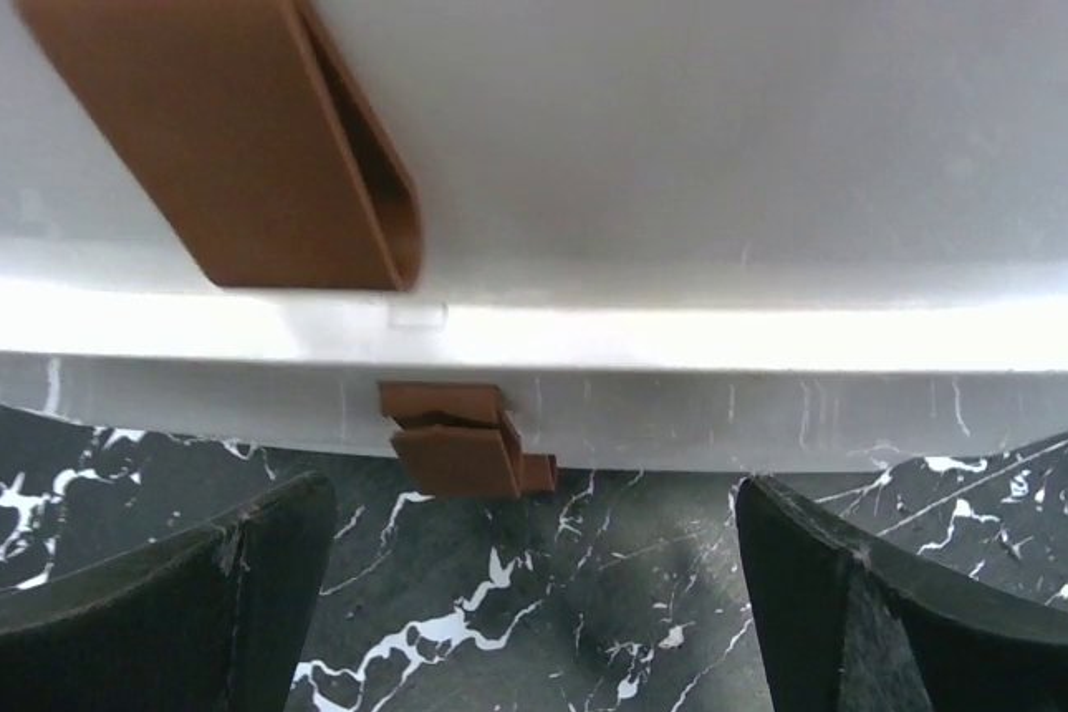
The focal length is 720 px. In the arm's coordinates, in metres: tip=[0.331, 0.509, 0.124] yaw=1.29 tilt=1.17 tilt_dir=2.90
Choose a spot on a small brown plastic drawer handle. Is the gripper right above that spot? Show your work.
Small brown plastic drawer handle: at (209, 81)
Where the gripper would land: (531, 489)
Gap right in the image ≈ -0.009 m
Gap up in the image ≈ 0.012 m
Image right, in the arm's axes = (cos(yaw), sin(yaw)) = (cos(1.29), sin(1.29)) = (0.277, 0.961)
Image up, in the arm's axes = (-sin(yaw), cos(yaw)) = (-0.961, 0.277)
Move = gap right × image right + gap up × image up = -0.009 × (0.277, 0.961) + 0.012 × (-0.961, 0.277) = (-0.014, -0.005) m
Goal = tip + move = (0.331, 0.509) + (-0.014, -0.005) = (0.317, 0.504) m
Distance to move = √((-0.014)² + (-0.005)²) = 0.015 m
Lined up (within 0.02 m)? 0.015 < 0.02, so yes
